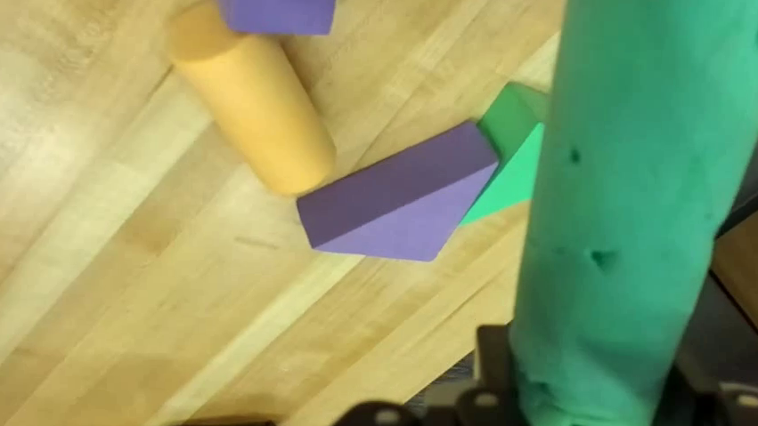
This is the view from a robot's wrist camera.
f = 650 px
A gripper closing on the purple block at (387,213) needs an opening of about 5.9 centimetres.
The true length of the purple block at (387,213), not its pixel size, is 9.6 centimetres.
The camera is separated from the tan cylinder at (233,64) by 24.1 centimetres.
